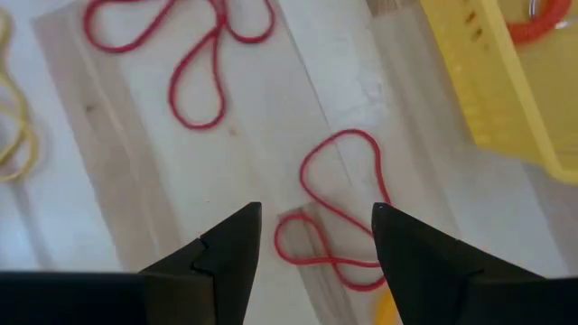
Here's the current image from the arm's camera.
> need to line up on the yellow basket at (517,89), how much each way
Right 6.7 cm, up 4.4 cm
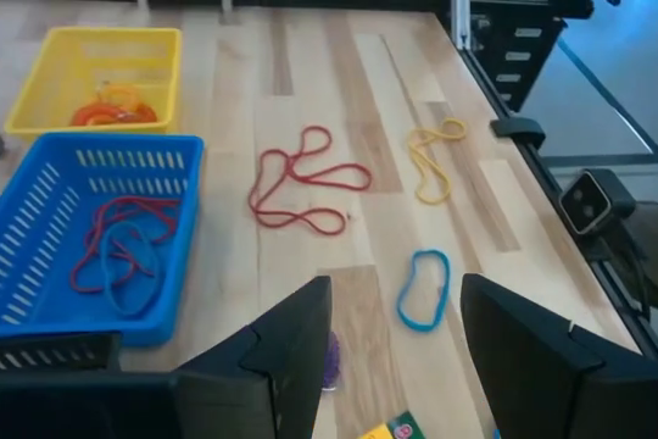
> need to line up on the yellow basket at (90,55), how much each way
Left 28.0 cm, up 7.9 cm
